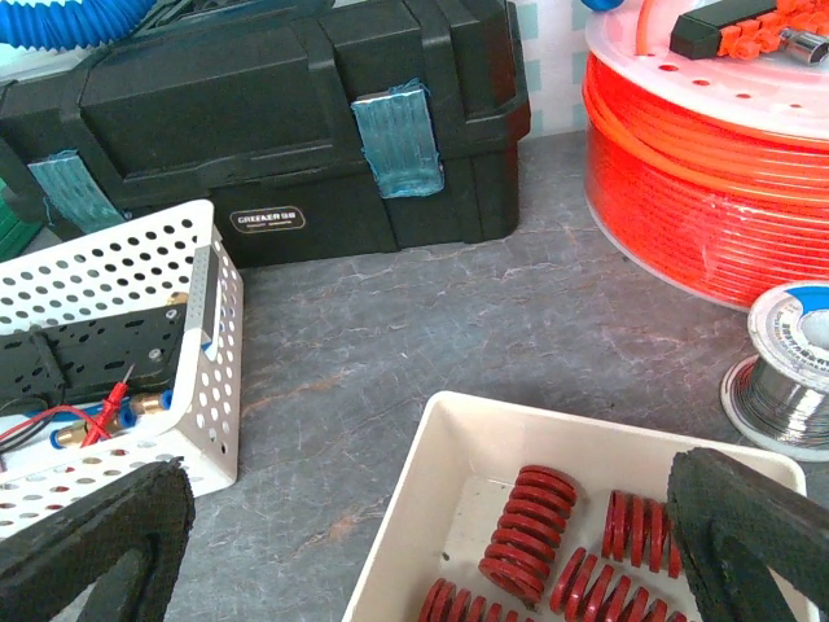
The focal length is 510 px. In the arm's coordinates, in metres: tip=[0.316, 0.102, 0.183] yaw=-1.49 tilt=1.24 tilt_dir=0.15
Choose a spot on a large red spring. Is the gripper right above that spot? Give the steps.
Large red spring: at (520, 556)
Where the gripper would land: below the image
Gap right in the image ≈ 0.015 m
Gap up in the image ≈ 0.030 m
Image right, in the arm's axes = (cos(yaw), sin(yaw)) = (cos(-1.49), sin(-1.49)) = (0.081, -0.997)
Image up, in the arm's axes = (-sin(yaw), cos(yaw)) = (0.997, 0.081)
Move = gap right × image right + gap up × image up = 0.015 × (0.081, -0.997) + 0.030 × (0.997, 0.081) = (0.031, -0.013) m
Goal = tip + move = (0.316, 0.102) + (0.031, -0.013) = (0.347, 0.089) m
Distance to move = √(0.031² + (-0.013)²) = 0.034 m
Lined up (within 0.02 m)? 0.034 ≥ 0.02, so no
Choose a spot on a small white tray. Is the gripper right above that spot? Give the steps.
Small white tray: at (473, 443)
Where the gripper would land: below the image
Gap right in the image ≈ 0.001 m
Gap up in the image ≈ 0.081 m
Image right, in the arm's axes = (cos(yaw), sin(yaw)) = (cos(-1.49), sin(-1.49)) = (0.081, -0.997)
Image up, in the arm's axes = (-sin(yaw), cos(yaw)) = (0.997, 0.081)
Move = gap right × image right + gap up × image up = 0.001 × (0.081, -0.997) + 0.081 × (0.997, 0.081) = (0.081, 0.006) m
Goal = tip + move = (0.316, 0.102) + (0.081, 0.006) = (0.397, 0.108) m
Distance to move = √(0.081² + 0.006²) = 0.081 m
Lined up (within 0.02 m)? 0.081 ≥ 0.02, so no
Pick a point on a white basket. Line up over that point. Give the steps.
White basket: at (124, 268)
Where the gripper would land: below the image
Gap right in the image ≈ -0.264 m
Gap up in the image ≈ 0.254 m
Image right, in the arm's axes = (cos(yaw), sin(yaw)) = (cos(-1.49), sin(-1.49)) = (0.081, -0.997)
Image up, in the arm's axes = (-sin(yaw), cos(yaw)) = (0.997, 0.081)
Move = gap right × image right + gap up × image up = -0.264 × (0.081, -0.997) + 0.254 × (0.997, 0.081) = (0.232, 0.284) m
Goal = tip + move = (0.316, 0.102) + (0.232, 0.284) = (0.548, 0.386) m
Distance to move = √(0.232² + 0.284²) = 0.367 m
Lined up to begin with (within 0.02 m)? 0.367 ≥ 0.02, so no
